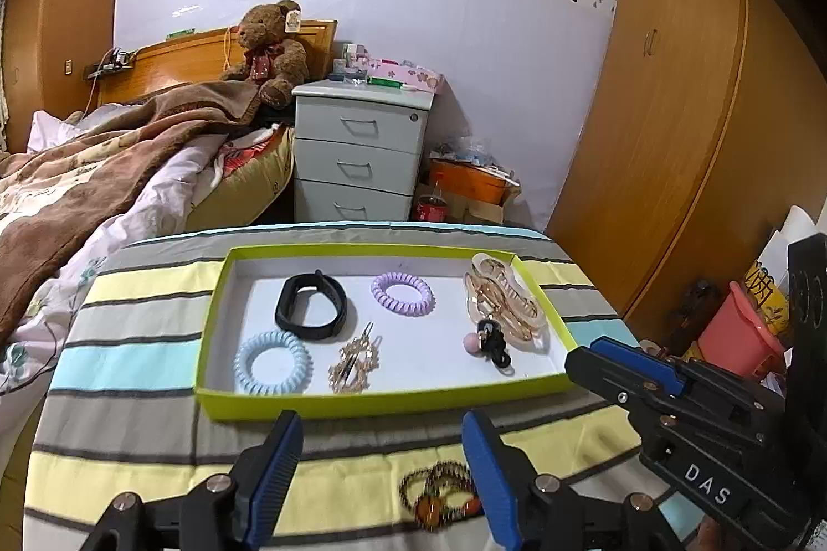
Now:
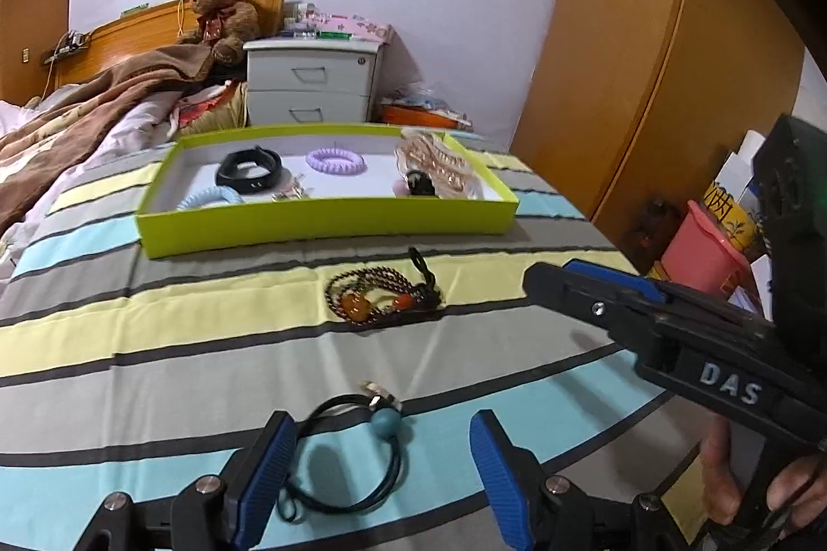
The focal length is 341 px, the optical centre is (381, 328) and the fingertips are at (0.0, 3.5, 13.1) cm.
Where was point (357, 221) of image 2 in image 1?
[431, 404]
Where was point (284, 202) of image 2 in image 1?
[362, 396]
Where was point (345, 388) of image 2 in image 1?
out of view
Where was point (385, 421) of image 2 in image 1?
out of view
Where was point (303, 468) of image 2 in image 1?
out of view
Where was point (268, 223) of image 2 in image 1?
[342, 409]
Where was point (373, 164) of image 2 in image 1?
[441, 295]
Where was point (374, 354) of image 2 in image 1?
out of view
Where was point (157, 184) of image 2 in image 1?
[211, 324]
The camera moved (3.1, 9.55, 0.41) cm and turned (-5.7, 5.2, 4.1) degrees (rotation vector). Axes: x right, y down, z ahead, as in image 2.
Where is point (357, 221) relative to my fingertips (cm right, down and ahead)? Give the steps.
Match in image 1: (431, 404)
Lens distortion: small
Without the rotation = (431, 404) rotated by (5.7, -5.2, -4.1) degrees = (403, 366)
Parallax in y = 366 - 221 = 145 px
Pixels from centre = 366 - 328 = 38 px
Depth = (focal length * move down - pixels from centre * move ahead) / parallax = (341 * 9.55 - 38 * 0.41) / 145 = (3256.55 - 15.58) / 145 = 3240.97 / 145 = 22.4 cm
Right of the camera: about -1.6 cm
Down from the camera: about -7.2 cm
From the fingertips = (right, down, depth) - fingertips = (-1.6, -7.2, 22.4) - (0.0, 3.5, 13.1) = (-1.6, -10.7, 9.3) cm
If I closed now, would that point be between the fingertips? no
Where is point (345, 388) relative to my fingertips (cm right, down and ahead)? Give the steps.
Match in image 1: out of view, so can't triangulate
Depth by eye: about 15.6 cm
Right of the camera = (x - centre x) * depth / focal length = (345 - 381) * 15.6 / 341 = -1.6 cm
Down from the camera = (y - centre y) * depth / focal length = (388 - 328) * 15.6 / 341 = 2.7 cm
From the fingertips = (right, down, depth) - fingertips = (-1.6, 2.7, 15.6) - (0.0, 3.5, 13.1) = (-1.6, -0.8, 2.5) cm
If I closed now, would that point be between the fingertips? no
